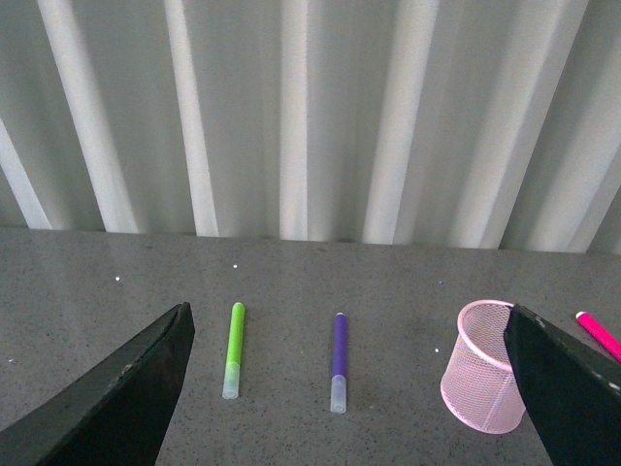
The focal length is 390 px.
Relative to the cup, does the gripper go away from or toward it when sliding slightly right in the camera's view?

Toward.

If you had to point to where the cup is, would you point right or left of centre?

Right.

